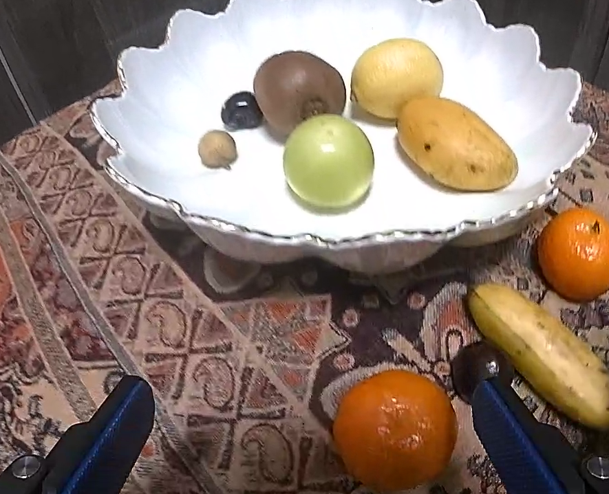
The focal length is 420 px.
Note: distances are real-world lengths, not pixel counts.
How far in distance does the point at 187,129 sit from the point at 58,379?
0.172 meters

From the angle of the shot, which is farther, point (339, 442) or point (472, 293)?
point (472, 293)

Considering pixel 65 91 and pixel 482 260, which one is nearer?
pixel 482 260

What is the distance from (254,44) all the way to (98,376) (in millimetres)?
261

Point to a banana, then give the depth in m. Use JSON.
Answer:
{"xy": [545, 353], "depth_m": 0.152}

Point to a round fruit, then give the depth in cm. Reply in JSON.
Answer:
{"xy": [477, 363], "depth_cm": 15.6}

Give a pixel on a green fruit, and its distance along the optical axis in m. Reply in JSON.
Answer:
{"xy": [328, 161], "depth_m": 0.204}

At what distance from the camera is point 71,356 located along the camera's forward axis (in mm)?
189

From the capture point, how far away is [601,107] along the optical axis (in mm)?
283

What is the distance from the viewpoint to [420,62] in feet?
0.786

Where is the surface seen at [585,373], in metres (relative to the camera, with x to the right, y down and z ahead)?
(0.117, 0.052, 0.142)

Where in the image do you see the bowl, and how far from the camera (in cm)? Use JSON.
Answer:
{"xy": [524, 78], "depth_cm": 24.0}

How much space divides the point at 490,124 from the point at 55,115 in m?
0.368

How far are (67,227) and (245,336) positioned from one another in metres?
0.147

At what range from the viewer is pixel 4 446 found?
0.156 meters

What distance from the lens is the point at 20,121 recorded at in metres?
0.372

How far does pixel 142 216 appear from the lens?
0.246 metres

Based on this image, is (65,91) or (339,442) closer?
(339,442)

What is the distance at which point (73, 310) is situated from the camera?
207 millimetres

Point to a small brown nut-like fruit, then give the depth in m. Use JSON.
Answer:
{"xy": [218, 149], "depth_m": 0.245}

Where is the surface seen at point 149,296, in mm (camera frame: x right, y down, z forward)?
(-81, 25, 211)

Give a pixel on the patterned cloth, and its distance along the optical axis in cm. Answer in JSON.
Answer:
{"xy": [195, 346], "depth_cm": 19.2}

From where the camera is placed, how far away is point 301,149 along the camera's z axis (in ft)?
0.669
